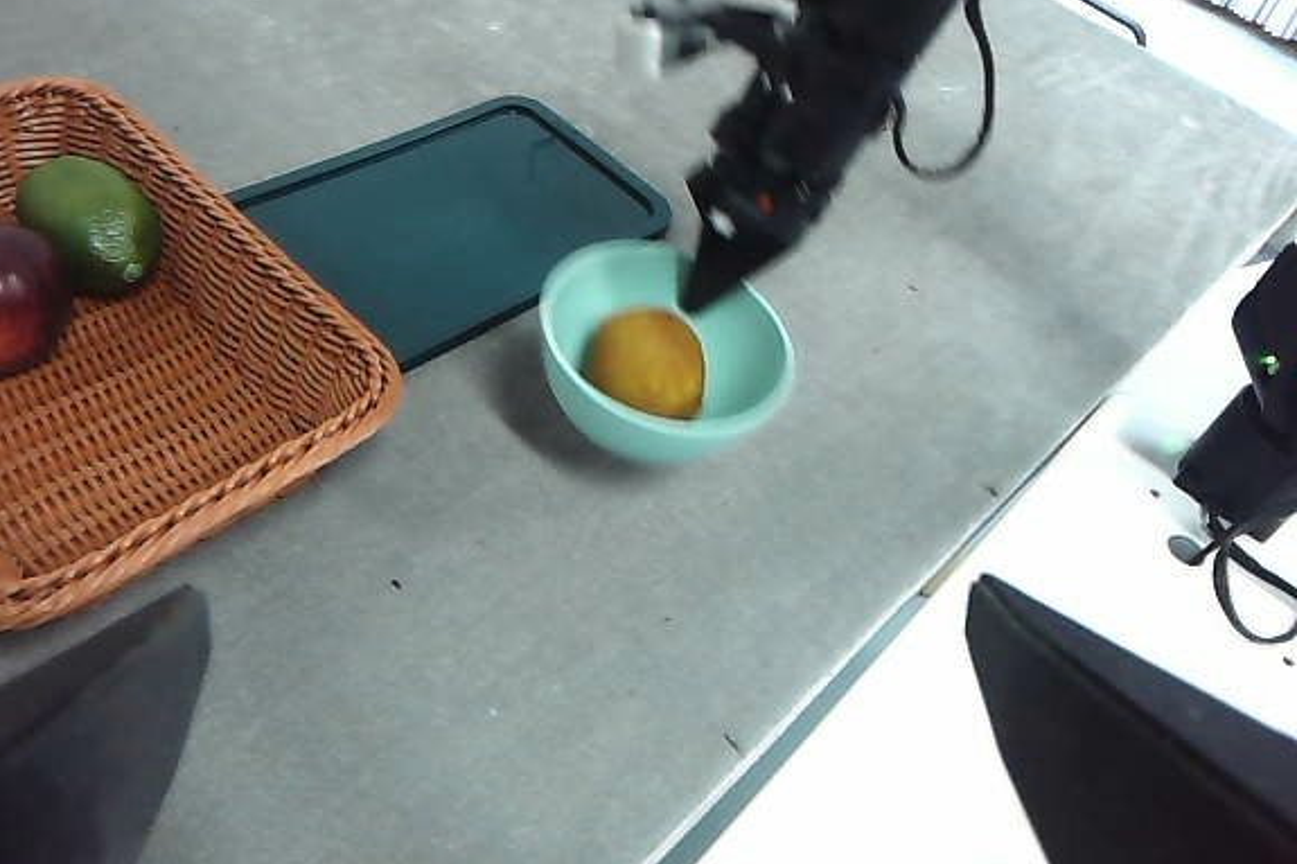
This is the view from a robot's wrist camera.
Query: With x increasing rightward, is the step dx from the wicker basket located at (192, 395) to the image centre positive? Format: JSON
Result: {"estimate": "yes"}
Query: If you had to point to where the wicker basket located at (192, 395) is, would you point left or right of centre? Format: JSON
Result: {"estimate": "left"}
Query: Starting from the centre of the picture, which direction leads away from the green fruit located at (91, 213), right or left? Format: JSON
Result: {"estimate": "right"}
